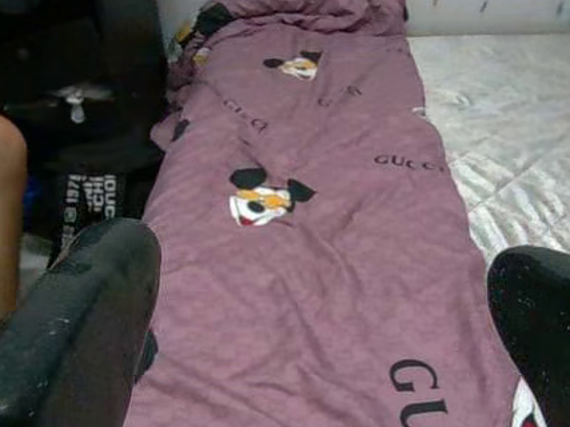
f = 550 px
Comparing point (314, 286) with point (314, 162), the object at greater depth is point (314, 162).
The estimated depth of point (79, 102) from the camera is 1.058 metres.
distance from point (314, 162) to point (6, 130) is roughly 0.470 metres
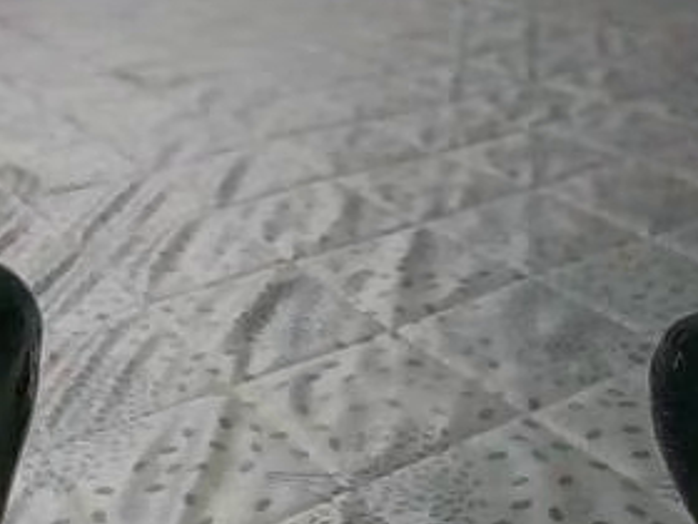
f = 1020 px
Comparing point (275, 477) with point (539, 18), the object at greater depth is point (539, 18).
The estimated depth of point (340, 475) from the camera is 0.428 metres.
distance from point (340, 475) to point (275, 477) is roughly 0.028 metres
